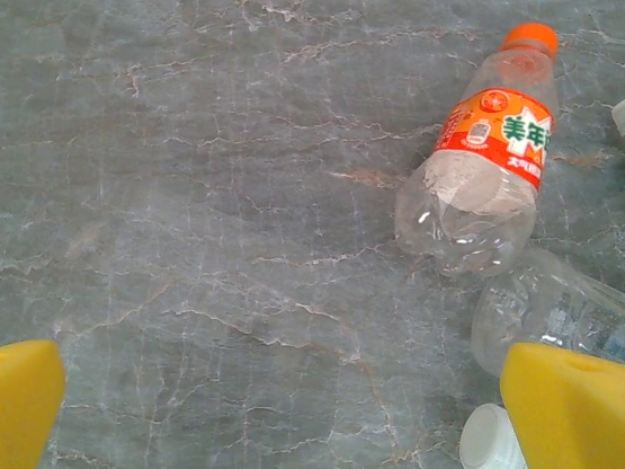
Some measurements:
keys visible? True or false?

false

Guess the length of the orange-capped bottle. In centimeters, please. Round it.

11 cm

